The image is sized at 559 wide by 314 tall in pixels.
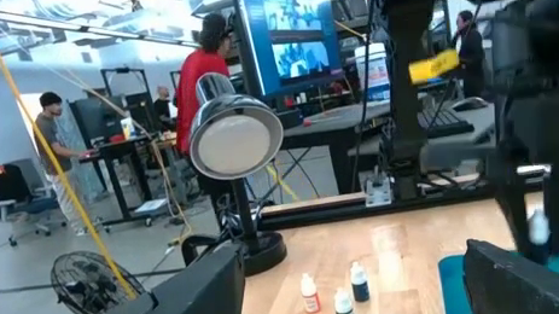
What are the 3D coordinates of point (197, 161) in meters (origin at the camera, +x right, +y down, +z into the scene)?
(-0.104, 0.006, 0.512)

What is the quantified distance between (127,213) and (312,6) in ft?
9.787

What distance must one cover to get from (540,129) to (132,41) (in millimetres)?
5398

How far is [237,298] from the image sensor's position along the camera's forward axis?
9.5cm

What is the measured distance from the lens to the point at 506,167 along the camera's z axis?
0.939ft

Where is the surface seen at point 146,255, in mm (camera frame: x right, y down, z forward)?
(-1024, 766, 3085)

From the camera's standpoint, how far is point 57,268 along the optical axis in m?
1.905

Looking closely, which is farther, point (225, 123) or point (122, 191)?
point (122, 191)

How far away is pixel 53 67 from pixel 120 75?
2.455 ft

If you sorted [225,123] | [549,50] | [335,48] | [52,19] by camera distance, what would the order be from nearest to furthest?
[549,50]
[225,123]
[335,48]
[52,19]

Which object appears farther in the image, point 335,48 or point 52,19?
point 52,19

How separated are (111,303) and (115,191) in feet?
7.040

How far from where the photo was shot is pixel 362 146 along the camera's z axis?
1063 mm

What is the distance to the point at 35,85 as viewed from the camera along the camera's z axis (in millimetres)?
4878

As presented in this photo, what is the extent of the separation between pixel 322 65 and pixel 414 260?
46.51 inches

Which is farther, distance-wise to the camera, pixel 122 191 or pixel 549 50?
pixel 122 191

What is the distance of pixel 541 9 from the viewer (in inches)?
10.16

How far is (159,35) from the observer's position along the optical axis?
5.021 m

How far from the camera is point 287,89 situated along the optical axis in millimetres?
1332

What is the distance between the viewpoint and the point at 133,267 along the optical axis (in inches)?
114.58

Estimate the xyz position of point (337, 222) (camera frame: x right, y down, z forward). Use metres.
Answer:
(0.115, 0.130, 0.761)

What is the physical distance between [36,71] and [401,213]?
5291 millimetres

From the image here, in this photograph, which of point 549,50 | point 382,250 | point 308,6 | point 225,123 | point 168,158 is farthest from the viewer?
point 168,158
